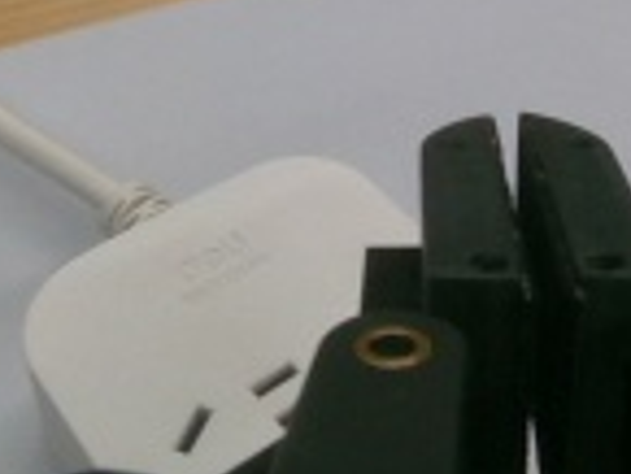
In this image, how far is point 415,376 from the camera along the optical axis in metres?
0.069

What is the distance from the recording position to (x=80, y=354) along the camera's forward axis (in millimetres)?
151

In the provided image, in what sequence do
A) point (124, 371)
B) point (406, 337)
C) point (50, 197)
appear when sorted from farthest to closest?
point (50, 197)
point (124, 371)
point (406, 337)

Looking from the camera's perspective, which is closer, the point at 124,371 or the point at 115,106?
the point at 124,371

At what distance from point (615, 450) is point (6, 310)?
0.468 feet

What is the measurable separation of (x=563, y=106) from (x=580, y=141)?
0.146m

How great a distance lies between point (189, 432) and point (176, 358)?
1.3cm

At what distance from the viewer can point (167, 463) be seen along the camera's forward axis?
140 mm

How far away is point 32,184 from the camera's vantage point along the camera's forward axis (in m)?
0.214

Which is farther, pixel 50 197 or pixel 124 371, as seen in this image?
pixel 50 197

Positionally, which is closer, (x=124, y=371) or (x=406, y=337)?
(x=406, y=337)

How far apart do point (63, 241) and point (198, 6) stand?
3.24 inches

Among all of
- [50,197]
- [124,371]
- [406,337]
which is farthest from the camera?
[50,197]

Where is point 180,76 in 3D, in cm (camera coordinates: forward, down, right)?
(23.7, -4.0, -3.3)

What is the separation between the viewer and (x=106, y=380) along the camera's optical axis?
0.148m

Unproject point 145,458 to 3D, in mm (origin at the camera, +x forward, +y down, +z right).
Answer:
(141, 31, -24)

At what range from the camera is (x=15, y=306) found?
195mm

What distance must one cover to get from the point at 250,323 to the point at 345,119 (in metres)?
0.089

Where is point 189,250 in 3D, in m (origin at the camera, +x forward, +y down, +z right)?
(0.164, 0.002, -0.021)

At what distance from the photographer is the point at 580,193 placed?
8.8 cm

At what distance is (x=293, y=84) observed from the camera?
0.237 metres

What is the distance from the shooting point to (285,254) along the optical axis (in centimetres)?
16.4

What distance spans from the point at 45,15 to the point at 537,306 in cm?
23.3
